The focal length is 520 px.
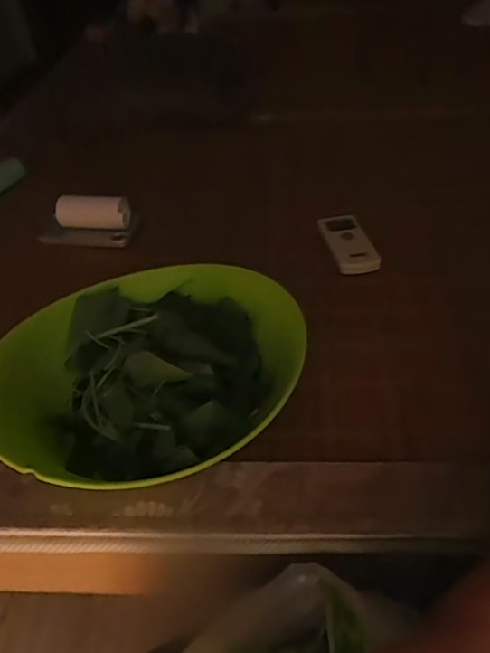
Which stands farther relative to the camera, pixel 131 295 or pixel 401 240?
pixel 401 240

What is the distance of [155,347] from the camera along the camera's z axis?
0.496m

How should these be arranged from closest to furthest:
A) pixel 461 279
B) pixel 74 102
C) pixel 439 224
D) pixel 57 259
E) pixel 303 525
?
1. pixel 303 525
2. pixel 461 279
3. pixel 57 259
4. pixel 439 224
5. pixel 74 102

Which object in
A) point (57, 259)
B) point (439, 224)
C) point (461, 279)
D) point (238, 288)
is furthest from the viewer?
point (439, 224)

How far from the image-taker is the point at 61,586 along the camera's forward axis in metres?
0.581

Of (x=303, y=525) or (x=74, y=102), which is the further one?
(x=74, y=102)

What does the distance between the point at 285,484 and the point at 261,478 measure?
22 millimetres

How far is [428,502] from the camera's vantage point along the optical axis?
445mm

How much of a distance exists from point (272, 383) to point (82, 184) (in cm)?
122.2

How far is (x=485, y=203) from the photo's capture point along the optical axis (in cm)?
97.7

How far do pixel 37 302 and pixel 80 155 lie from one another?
671 millimetres

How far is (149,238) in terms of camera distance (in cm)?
81.3

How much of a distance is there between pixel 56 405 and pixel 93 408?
0.161ft

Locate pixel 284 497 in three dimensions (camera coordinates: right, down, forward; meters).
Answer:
(0.034, 0.149, 0.455)

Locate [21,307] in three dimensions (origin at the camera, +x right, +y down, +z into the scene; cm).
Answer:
(-39.0, -3.2, 91.0)

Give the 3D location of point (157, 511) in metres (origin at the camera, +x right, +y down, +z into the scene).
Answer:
(-0.075, 0.160, 0.452)

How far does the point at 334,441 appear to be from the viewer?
0.497 m

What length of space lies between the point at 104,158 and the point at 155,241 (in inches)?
28.18

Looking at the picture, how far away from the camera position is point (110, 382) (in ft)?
1.600

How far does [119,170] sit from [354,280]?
97.4cm

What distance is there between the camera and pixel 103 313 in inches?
21.40

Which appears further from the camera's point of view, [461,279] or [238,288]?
[461,279]

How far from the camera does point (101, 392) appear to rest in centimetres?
48.3
